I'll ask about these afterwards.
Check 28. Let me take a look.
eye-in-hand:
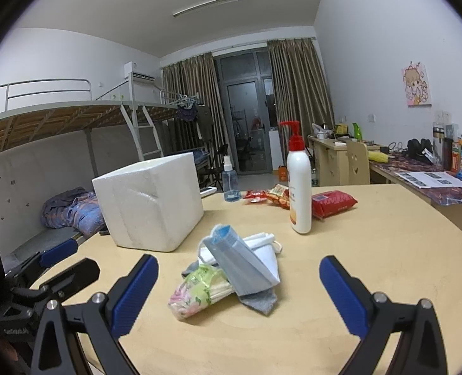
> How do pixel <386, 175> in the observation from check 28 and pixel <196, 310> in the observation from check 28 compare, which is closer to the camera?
pixel <196, 310> in the observation from check 28
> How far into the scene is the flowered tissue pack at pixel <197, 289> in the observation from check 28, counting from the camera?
187 mm
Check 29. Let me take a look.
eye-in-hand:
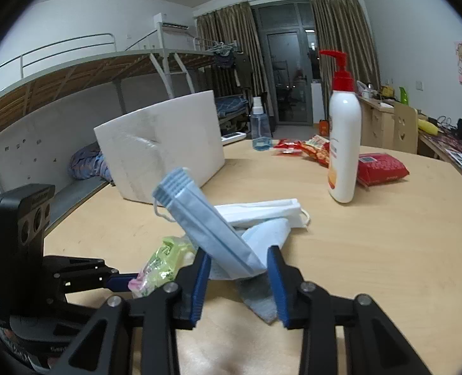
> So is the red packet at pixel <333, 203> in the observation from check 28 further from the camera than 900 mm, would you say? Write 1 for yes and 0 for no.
0
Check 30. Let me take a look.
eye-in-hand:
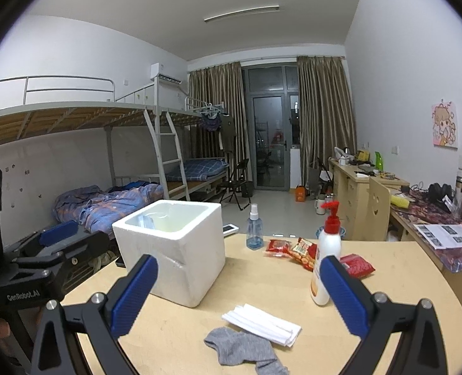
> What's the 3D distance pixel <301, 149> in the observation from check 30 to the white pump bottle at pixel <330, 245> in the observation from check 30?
3432 mm
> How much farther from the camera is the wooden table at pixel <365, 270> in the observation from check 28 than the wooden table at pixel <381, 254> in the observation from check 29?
54 mm
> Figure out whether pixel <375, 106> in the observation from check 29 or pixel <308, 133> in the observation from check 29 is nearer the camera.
pixel <375, 106> in the observation from check 29
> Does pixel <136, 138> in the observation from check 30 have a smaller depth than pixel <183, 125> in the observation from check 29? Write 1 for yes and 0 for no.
0
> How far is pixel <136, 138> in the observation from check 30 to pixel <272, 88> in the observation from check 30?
2688 mm
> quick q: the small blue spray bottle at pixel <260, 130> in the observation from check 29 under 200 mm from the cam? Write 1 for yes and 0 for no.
0
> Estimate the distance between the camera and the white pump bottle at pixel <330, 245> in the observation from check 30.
268 mm
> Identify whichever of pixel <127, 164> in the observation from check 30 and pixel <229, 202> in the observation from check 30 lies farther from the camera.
pixel <229, 202> in the observation from check 30
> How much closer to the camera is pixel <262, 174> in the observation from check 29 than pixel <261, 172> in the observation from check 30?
3610 mm
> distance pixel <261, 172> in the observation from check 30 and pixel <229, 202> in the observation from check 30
1053 mm
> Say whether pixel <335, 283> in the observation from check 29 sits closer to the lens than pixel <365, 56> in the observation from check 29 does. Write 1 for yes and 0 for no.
1
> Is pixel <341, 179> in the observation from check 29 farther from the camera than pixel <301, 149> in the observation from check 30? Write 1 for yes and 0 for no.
0
